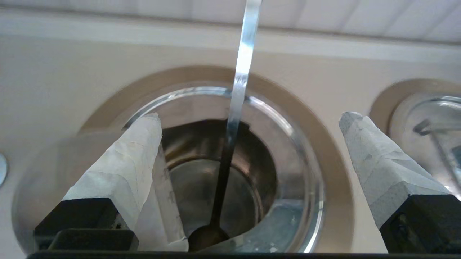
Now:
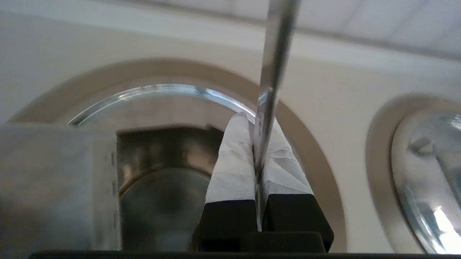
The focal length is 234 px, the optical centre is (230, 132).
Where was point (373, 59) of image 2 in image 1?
[370, 51]
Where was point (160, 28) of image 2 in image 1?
[181, 41]
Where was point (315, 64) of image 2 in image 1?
[318, 61]
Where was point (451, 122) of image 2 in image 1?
[443, 102]
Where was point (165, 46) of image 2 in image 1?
[187, 57]
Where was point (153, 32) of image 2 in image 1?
[175, 45]
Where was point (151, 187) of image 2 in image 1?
[191, 174]
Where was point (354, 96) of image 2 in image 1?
[354, 86]
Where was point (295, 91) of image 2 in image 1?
[302, 86]
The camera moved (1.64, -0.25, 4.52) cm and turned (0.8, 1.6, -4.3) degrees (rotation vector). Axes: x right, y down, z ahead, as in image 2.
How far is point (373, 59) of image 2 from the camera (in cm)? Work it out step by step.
Match in image 1: (370, 51)
Lens distortion: small
Without the rotation = (370, 51) rotated by (-0.8, -1.6, 4.3) degrees = (366, 66)
Parallax in x = 366 − 373 = -7 px, too small to triangulate
Estimated depth ≈ 32.6 cm
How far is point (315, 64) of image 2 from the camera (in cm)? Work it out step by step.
Match in image 1: (318, 61)
Lens distortion: small
Without the rotation = (318, 61) rotated by (-0.8, -1.6, 4.3) degrees = (315, 72)
Parallax in y = 72 − 64 = 8 px, too small to triangulate
Estimated depth ≈ 30.9 cm
